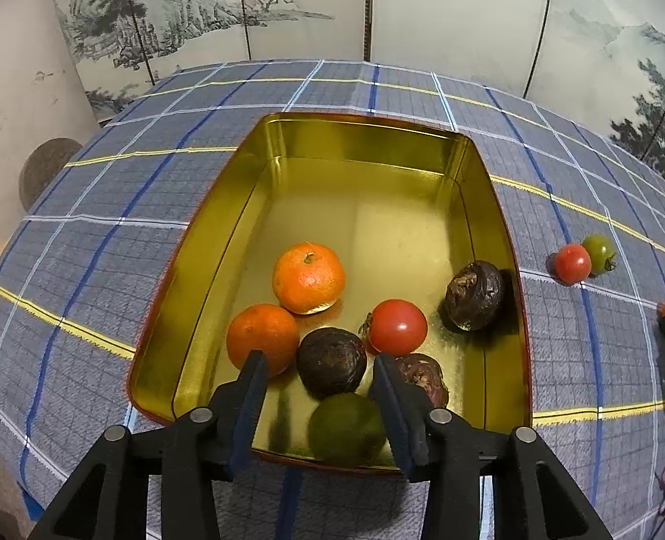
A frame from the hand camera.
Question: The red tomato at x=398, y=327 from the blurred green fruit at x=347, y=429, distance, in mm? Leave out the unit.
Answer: 56

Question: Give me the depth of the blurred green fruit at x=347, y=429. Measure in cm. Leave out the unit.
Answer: 10.7

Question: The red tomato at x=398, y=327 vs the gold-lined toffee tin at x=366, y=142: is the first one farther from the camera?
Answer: No

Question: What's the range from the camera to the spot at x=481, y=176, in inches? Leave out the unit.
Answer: 7.3

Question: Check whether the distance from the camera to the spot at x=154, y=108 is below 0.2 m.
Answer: No

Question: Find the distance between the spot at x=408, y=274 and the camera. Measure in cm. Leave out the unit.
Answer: 19.0

